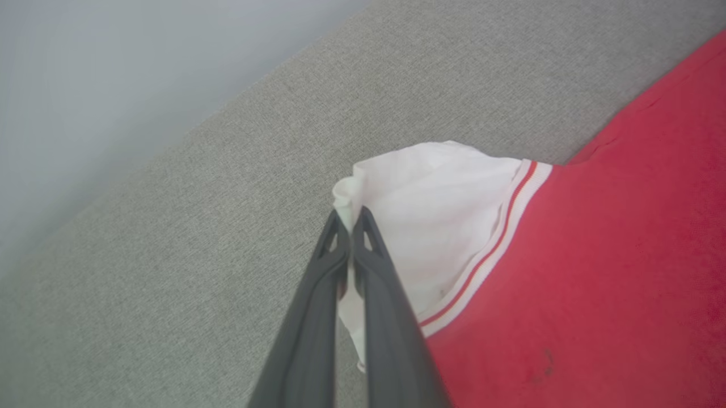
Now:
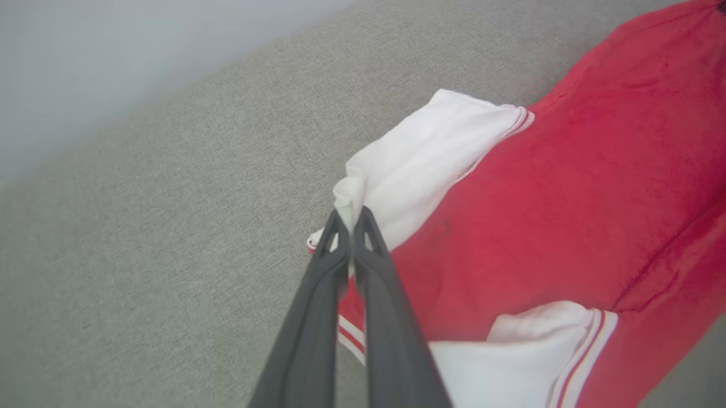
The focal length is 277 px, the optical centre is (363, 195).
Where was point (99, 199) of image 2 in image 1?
[100, 300]
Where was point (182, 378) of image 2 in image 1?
out of view
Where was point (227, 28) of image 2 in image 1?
[230, 39]
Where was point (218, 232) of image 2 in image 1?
[251, 358]
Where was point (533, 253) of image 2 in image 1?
[649, 390]
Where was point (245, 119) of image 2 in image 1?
[269, 191]
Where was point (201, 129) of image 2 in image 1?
[214, 204]
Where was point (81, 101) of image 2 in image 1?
[67, 140]
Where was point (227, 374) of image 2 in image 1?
out of view
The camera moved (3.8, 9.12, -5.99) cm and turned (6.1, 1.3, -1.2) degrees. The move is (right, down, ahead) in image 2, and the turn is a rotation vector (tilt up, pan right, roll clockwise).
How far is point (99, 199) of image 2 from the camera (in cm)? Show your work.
Match in image 1: (100, 300)
Lens distortion: too large to triangulate
Depth by eye: about 24.4 cm
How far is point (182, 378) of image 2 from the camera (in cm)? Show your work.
Match in image 1: out of view, so can't triangulate
Depth by eye: about 18.2 cm
